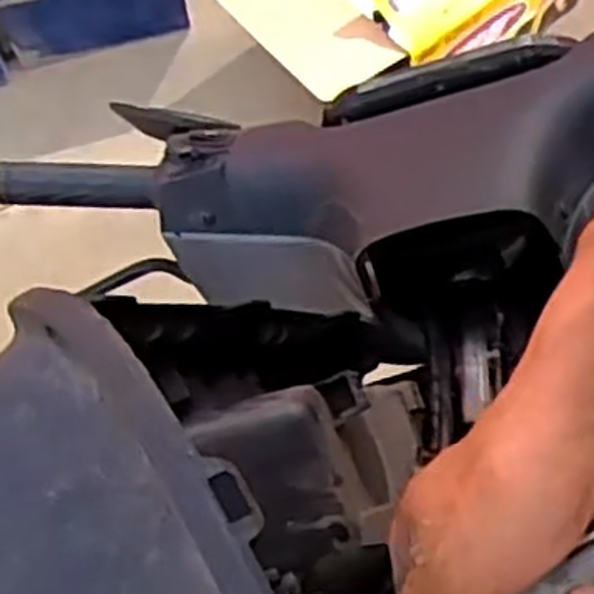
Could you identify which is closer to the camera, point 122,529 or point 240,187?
point 122,529

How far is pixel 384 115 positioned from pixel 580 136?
0.14m

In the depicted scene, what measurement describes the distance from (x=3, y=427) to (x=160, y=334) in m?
0.12

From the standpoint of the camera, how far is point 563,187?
22.92 inches

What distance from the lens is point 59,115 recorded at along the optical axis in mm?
1660

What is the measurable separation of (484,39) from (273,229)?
897mm

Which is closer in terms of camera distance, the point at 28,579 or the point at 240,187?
the point at 28,579

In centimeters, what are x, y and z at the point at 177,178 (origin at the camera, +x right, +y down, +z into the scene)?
(-8.2, -8.2, 69.9)

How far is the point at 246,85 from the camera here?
64.42 inches

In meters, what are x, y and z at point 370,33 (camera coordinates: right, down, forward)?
(0.101, -0.360, 1.355)

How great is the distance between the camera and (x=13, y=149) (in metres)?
1.64

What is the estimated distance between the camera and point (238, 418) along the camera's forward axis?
43.4 centimetres

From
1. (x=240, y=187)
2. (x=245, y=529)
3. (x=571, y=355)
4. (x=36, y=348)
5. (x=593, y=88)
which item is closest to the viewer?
(x=245, y=529)

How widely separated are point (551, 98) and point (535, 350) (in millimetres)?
331

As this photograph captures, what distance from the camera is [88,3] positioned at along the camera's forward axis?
158.9cm

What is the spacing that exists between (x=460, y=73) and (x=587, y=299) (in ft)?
1.20

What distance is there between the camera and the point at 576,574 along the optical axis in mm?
331

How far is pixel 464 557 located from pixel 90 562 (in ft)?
0.39

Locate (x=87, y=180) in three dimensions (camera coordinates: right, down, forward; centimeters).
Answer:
(-15.2, -8.5, 74.6)

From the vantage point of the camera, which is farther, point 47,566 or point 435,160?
point 435,160

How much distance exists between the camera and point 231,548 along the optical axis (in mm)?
262

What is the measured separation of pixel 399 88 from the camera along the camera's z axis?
0.66 metres

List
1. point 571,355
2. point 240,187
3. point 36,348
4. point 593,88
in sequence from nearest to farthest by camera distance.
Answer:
point 571,355, point 36,348, point 593,88, point 240,187
